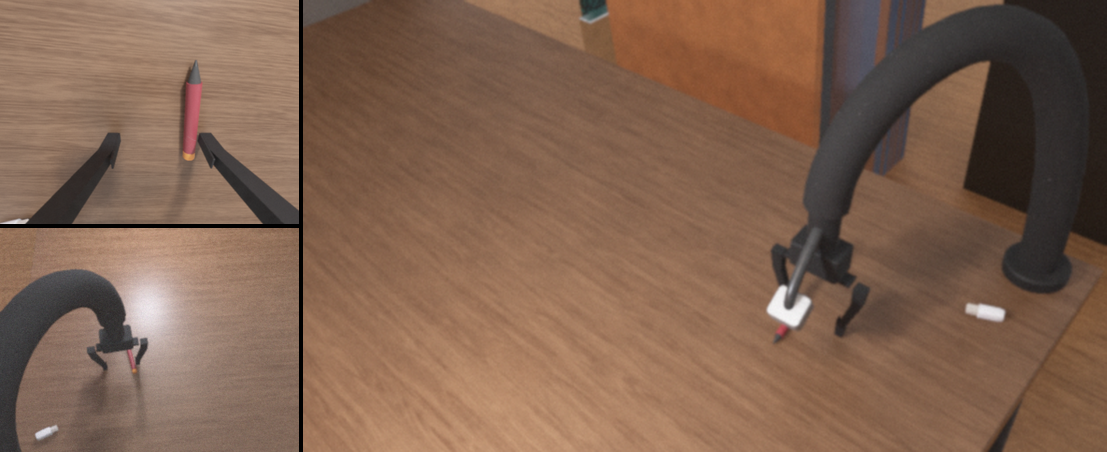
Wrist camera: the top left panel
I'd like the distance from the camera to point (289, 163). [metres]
0.157 metres
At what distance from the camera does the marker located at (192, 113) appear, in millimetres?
107 millimetres
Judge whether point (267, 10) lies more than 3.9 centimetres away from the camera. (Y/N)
Y
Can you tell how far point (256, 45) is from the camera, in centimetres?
9.7 centimetres
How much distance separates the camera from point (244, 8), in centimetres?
8.6 centimetres
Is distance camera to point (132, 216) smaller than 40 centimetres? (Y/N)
Y
